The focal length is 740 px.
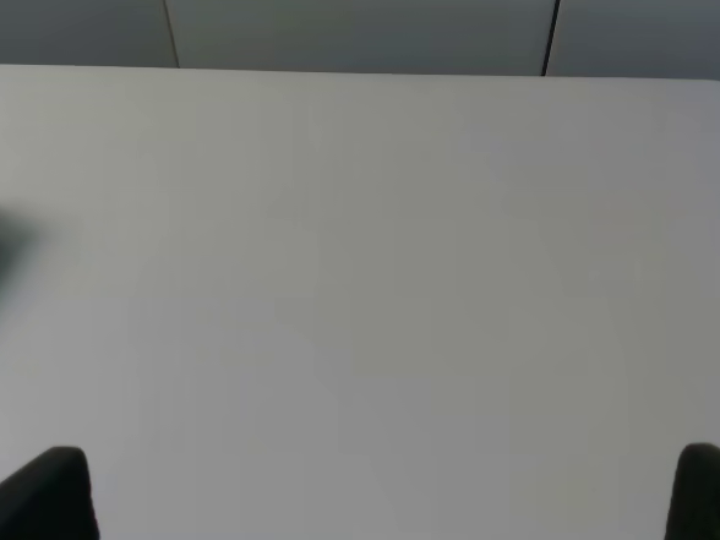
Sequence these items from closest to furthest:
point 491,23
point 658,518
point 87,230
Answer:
point 658,518
point 87,230
point 491,23

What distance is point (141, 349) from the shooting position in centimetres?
46.0

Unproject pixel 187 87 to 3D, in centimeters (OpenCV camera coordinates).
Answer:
(-15.1, -16.0, 65.8)

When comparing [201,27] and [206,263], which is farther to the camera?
[201,27]

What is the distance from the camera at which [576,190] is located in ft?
1.848

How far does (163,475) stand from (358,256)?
0.638 feet

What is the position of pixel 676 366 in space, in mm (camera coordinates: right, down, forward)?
(189, 58, 450)

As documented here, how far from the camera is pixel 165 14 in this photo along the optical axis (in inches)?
29.52

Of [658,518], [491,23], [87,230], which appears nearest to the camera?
[658,518]

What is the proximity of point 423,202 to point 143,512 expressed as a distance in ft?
0.947

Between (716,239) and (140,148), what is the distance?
434 mm

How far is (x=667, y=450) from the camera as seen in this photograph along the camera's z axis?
0.412 metres

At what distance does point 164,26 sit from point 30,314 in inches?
15.42

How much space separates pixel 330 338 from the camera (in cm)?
46.8

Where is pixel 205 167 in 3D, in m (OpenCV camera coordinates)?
(-0.120, -0.080, 0.579)

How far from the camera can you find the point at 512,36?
0.722 m

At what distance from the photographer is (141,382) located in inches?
17.47

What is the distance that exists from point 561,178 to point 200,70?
337 millimetres

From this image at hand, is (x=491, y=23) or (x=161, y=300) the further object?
(x=491, y=23)

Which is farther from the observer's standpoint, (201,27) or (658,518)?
(201,27)

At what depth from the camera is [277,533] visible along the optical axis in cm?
38.3

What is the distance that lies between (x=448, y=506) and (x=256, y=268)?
206 mm

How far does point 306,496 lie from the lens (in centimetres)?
39.7
